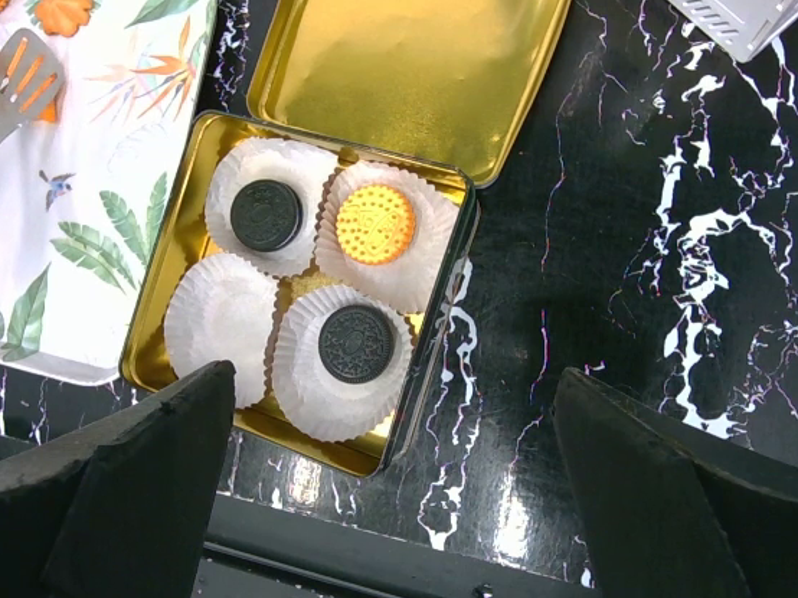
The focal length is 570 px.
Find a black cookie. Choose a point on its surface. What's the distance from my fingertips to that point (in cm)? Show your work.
Where the fingertips would meet: at (387, 379), depth ≈ 14.9 cm
Black cookie: at (357, 336), depth ≈ 33.2 cm
Ahead = object depth − fingertip depth = 33.2 − 14.9 = 18.3 cm
Right of the fingertips ≈ -2.0 cm
Down from the fingertips ≈ -0.1 cm
Straight-line distance = √(ahead² + right² + down²) = √(18.3² + (-2.0)² + (-0.1)²) = 18.4 cm
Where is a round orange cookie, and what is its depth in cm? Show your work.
Position in the image: (375, 226)
Opposite edges: (340, 243), (411, 207)
Span in pixels = √((411 − 340)² + (243 − 207)²) = 80 px
Physical span ≈ 4.7 cm
Depth = focal length × physical span / span in pixels = 570 × 4.7 / 80 = 33.5 cm
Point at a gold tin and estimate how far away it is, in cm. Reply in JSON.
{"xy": [415, 55], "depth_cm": 34.9}
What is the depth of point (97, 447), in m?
0.089
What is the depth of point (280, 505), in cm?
35.5
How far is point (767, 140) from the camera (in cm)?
30.0
